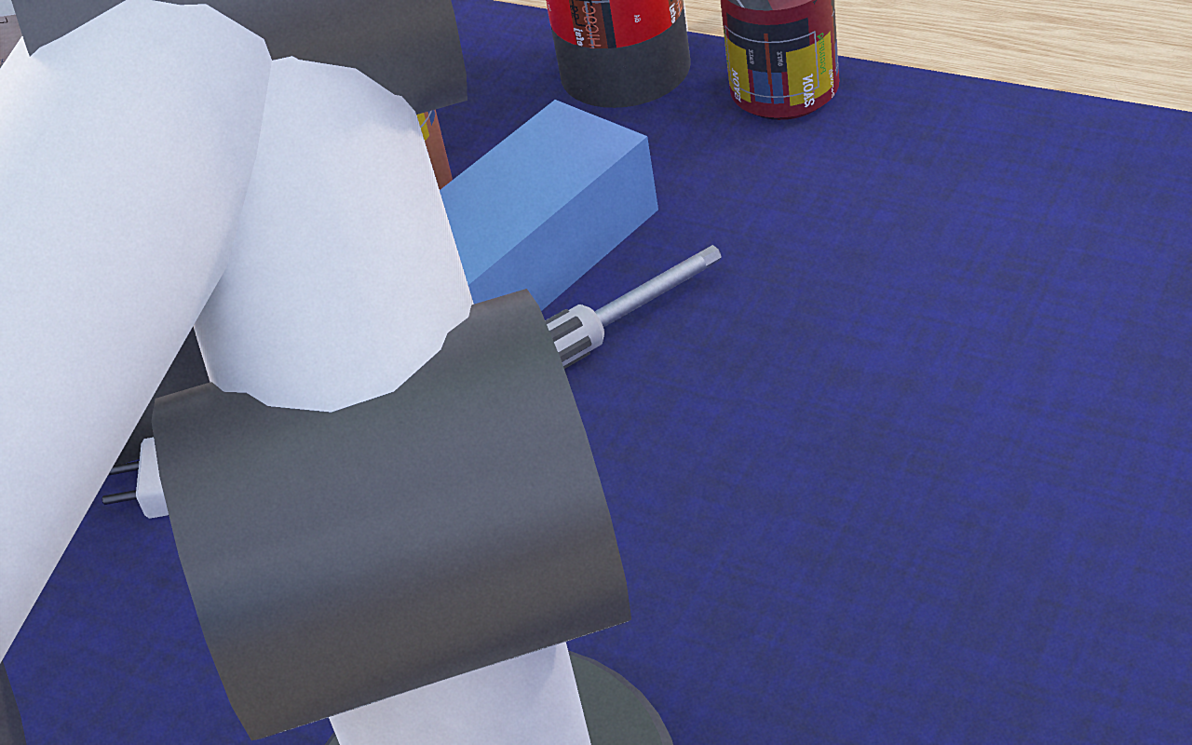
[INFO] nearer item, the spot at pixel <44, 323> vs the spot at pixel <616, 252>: The spot at pixel <44, 323>.
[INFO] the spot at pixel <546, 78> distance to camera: 106.3 cm.
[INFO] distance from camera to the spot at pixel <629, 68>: 101.5 cm.
